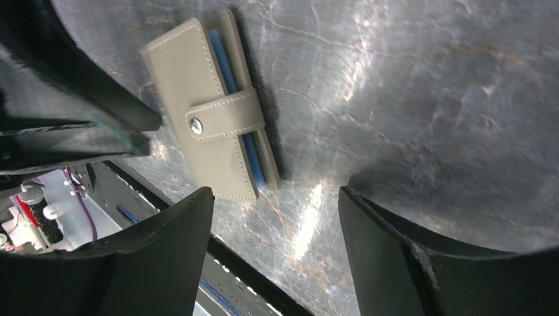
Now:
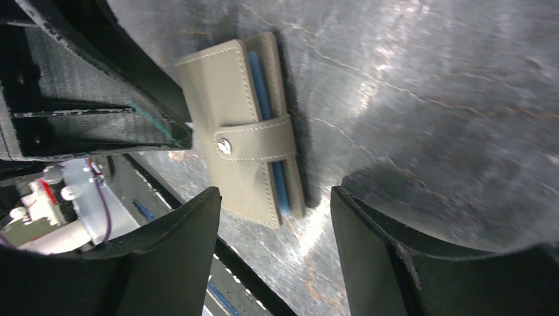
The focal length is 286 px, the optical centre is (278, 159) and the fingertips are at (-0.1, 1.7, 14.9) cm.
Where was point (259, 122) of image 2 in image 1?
[225, 96]
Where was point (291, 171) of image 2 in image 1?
[262, 143]
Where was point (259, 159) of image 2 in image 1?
[230, 132]
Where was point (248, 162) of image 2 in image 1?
[219, 139]
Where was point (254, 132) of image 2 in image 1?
[221, 107]
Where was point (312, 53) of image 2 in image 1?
[268, 25]
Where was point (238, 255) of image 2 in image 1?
[225, 244]
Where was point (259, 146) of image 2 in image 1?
[228, 120]
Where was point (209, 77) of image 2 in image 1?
[175, 58]
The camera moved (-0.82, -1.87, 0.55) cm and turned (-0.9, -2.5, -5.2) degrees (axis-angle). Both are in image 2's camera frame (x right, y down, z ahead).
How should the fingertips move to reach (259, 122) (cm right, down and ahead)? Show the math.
Same point in image 1: (225, 96)
Lens distortion: small
Without the rotation = (225, 96) rotated by (0.9, 2.5, 5.2) degrees = (244, 88)
Parallax in y = 88 - 122 = -34 px
Pixels from centre = 88 - 159 = -71 px
Depth = (focal length * move down - pixels from centre * move ahead) / parallax = (286 * (-1.87) - (-71) * 0.55) / (-34) = (-534.82 - (-39.05)) / (-34) = -495.77 / (-34) = 14.6 cm
Right of the camera = (x - centre x) * depth / focal length = (259 - 278) * 14.6 / 286 = -1.0 cm
Down from the camera = (y - centre y) * depth / focal length = (122 - 159) * 14.6 / 286 = -1.9 cm
Offset = (right, down, depth) - fingertips = (-1.0, -1.9, 14.6) - (-0.1, 1.7, 14.9) = (-0.9, -3.6, -0.3) cm
Between the fingers? no
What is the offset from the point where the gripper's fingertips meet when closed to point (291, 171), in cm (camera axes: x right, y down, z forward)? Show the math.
Same point in image 1: (262, 143)
Lens distortion: small
Without the rotation = (262, 143) rotated by (0.9, 2.5, 5.2) degrees = (276, 138)
Parallax in y = 138 - 171 = -33 px
Pixels from centre = 138 - 159 = -21 px
Depth = (focal length * move down - pixels from centre * move ahead) / parallax = (286 * (-1.87) - (-21) * 0.55) / (-33) = (-534.82 - (-11.55)) / (-33) = -523.27 / (-33) = 15.9 cm
Right of the camera = (x - centre x) * depth / focal length = (291 - 278) * 15.9 / 286 = 0.7 cm
Down from the camera = (y - centre y) * depth / focal length = (171 - 159) * 15.9 / 286 = 0.7 cm
Offset = (right, down, depth) - fingertips = (0.7, 0.7, 15.9) - (-0.1, 1.7, 14.9) = (0.8, -1.0, 1.0) cm
Between the fingers? maybe
